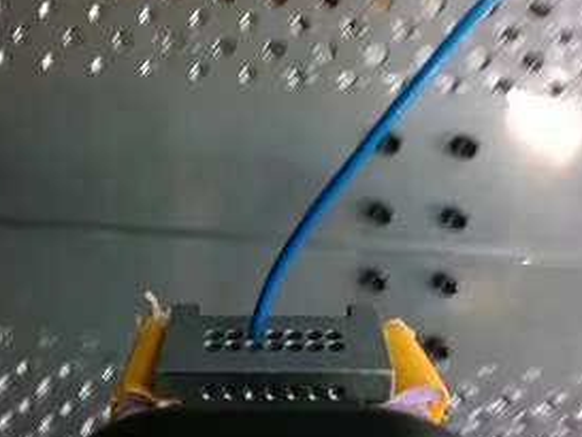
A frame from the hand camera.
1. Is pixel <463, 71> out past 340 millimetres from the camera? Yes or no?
no
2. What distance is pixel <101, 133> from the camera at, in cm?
26.6 centimetres
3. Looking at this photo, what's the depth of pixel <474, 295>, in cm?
28.1 centimetres
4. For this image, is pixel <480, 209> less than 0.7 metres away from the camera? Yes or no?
yes
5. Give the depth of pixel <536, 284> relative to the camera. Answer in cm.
28.0 centimetres
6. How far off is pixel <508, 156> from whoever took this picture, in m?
0.267 metres
